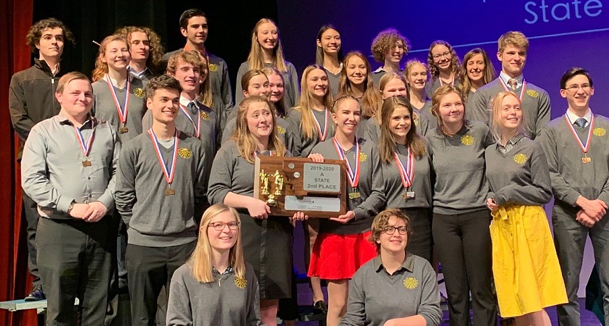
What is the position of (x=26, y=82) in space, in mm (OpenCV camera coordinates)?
(-1990, -574, 5555)

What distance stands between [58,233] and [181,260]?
0.72 meters

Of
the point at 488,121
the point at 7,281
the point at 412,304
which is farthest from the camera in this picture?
the point at 7,281

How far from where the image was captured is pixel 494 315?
4.73 meters

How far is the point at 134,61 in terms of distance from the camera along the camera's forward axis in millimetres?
5637

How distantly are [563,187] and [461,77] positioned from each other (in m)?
1.48

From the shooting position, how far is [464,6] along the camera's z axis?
7513 millimetres

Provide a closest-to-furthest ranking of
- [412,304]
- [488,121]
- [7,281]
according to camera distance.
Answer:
[412,304] < [488,121] < [7,281]

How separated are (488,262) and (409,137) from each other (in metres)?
0.92

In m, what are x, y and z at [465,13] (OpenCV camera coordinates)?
(1.57, -1.45, 7.51)

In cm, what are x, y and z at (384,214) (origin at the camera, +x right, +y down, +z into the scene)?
(45, 29, 436)

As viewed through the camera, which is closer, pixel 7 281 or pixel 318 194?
pixel 318 194

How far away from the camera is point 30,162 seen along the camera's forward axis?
451 cm

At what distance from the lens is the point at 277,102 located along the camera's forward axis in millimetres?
5476

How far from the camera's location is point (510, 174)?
15.4 feet

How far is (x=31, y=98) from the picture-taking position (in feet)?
18.2

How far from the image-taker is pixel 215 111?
5.63m

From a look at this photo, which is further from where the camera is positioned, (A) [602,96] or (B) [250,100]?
(A) [602,96]

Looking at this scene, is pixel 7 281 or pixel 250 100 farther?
pixel 7 281

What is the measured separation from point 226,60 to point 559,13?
11.0ft

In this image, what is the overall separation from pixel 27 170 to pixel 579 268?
3438 mm

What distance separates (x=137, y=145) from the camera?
4.57 meters

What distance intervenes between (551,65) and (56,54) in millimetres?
4459
